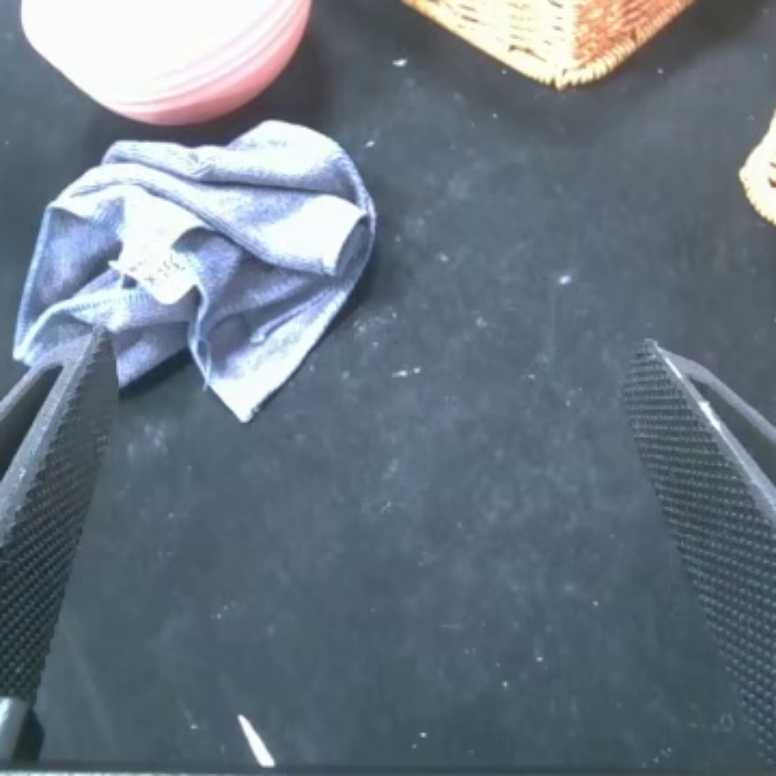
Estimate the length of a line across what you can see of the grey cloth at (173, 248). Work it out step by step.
Real span: about 13.5 cm
Edge pixels: (44, 215), (349, 294)
Span in pixels = sqrt((349 - 44)^2 + (294 - 215)^2) = 315 px
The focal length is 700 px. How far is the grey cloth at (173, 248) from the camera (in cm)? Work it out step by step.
Distance from the camera = focal length * real span / span in pixels = 700 * 13.5 / 315 = 30.0 cm
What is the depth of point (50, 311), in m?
0.289
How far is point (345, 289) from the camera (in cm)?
30.2
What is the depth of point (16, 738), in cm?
6.5
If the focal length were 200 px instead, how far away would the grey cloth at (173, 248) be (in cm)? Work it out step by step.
Distance from the camera = focal length * real span / span in pixels = 200 * 13.5 / 315 = 8.6 cm
